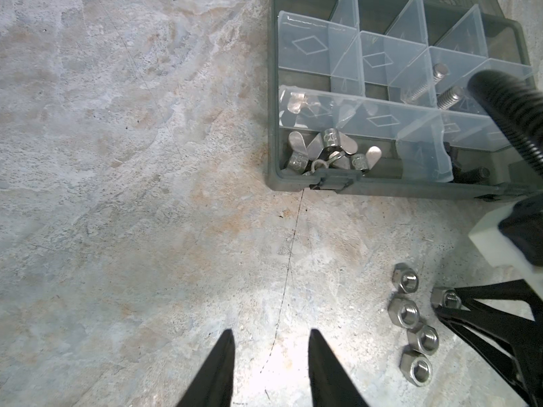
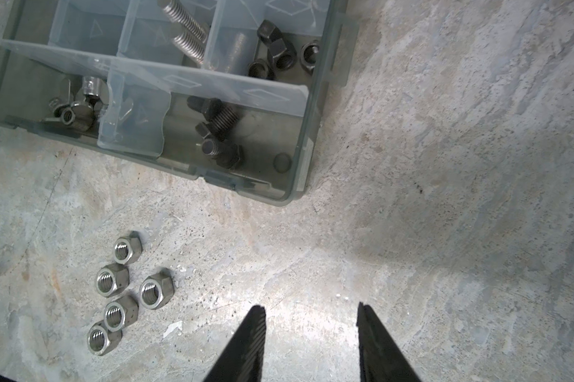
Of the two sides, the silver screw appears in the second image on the left.
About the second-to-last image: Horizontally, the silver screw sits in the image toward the right.
